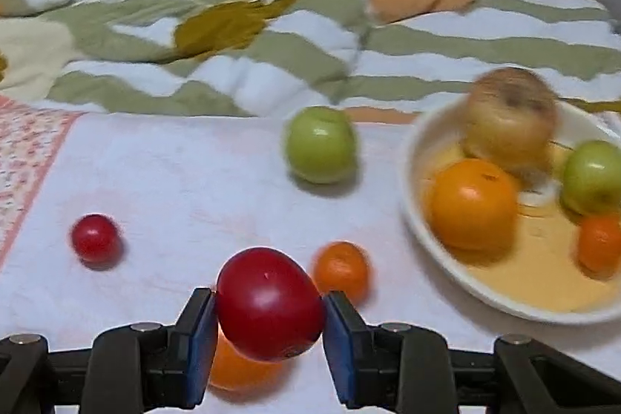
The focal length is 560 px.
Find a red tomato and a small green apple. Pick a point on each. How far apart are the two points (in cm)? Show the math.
Red tomato: pixel (268, 303), depth ~ 13.2 cm
Small green apple: pixel (317, 142), depth ~ 35.8 cm
Difference across the image ~ 6.2 cm
Depth difference = 35.8 - 13.2 = 22.6 cm
Total distance = sqrt(difference across the image**2 + depth difference**2) = sqrt(6.2**2 + 22.6**2) = 23.4 cm
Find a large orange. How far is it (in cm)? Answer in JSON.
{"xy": [474, 195], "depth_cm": 30.9}
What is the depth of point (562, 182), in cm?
34.4
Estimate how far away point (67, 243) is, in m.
0.352
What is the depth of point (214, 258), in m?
0.343
